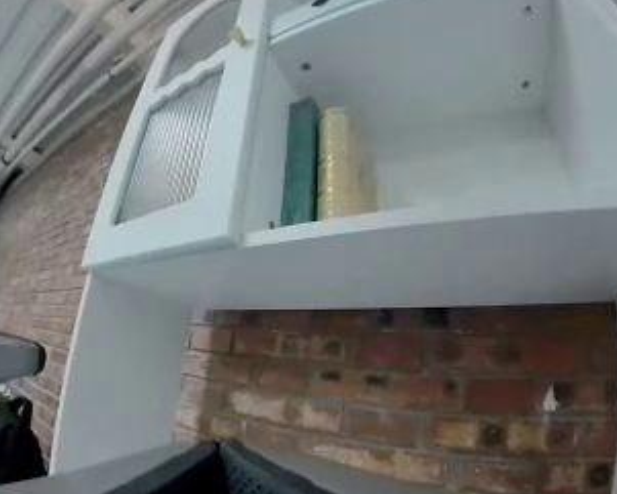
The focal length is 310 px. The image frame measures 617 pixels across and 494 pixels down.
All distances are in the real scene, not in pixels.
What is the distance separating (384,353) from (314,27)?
0.513m

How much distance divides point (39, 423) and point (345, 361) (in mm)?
1231

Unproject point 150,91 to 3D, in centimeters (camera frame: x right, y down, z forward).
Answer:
(-29.8, -32.5, 54.2)

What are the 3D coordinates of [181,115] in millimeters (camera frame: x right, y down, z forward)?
(-193, -217, 456)

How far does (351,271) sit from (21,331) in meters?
1.740

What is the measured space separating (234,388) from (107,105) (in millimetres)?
1976

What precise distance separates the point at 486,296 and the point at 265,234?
0.296 meters

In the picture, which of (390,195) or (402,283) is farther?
(390,195)

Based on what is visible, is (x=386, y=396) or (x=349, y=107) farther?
(x=349, y=107)

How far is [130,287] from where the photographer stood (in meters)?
0.480

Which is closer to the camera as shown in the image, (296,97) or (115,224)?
(115,224)

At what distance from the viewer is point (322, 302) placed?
48.5cm

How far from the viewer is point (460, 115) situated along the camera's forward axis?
545 mm

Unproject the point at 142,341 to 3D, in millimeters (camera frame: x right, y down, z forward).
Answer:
(-295, 171, 486)

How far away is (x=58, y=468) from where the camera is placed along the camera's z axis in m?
0.292

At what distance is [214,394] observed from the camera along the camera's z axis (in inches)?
23.41

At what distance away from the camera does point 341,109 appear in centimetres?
45.3

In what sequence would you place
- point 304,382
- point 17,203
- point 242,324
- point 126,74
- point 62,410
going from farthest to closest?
point 17,203, point 126,74, point 242,324, point 304,382, point 62,410

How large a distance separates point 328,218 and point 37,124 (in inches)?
95.36

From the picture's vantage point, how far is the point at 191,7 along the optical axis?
1196 millimetres

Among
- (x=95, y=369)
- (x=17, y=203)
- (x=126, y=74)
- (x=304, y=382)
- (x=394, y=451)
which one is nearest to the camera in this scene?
(x=95, y=369)

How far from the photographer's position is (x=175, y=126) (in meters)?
0.451

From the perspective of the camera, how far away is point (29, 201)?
1.761m
